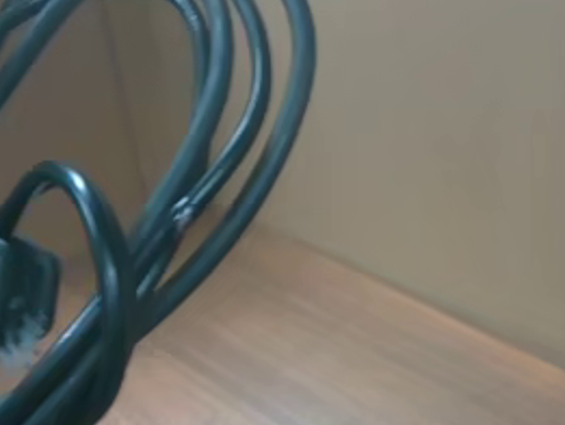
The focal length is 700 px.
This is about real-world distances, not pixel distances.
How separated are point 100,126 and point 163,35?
153mm

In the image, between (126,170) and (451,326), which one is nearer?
(451,326)

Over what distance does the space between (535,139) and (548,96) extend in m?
0.044

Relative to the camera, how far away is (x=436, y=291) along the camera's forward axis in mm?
806

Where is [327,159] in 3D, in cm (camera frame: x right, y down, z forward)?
(5.9, -6.6, 88.2)

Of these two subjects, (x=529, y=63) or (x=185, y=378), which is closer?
(x=529, y=63)

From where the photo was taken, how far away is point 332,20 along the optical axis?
30.89 inches

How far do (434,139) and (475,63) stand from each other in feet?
0.338

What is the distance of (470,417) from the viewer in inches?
24.94

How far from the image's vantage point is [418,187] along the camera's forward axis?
2.528 feet

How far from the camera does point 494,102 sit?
64.8cm

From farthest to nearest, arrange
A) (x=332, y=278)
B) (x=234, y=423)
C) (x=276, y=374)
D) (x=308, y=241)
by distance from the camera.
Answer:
(x=308, y=241)
(x=332, y=278)
(x=276, y=374)
(x=234, y=423)

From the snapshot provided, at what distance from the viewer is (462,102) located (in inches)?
26.75

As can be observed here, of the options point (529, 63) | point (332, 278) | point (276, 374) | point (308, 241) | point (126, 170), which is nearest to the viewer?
point (529, 63)

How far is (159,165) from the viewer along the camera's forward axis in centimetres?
107.2

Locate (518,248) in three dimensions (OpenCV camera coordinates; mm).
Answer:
(238, 36, 683)

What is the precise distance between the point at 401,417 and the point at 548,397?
0.471 ft

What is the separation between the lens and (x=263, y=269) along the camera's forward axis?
0.952 metres

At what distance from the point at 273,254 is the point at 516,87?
0.461m

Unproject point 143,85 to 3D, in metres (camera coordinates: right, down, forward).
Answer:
(-0.189, -0.176, 1.023)

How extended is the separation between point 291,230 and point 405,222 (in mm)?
243

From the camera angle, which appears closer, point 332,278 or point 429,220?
point 429,220

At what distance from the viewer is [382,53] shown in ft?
2.439
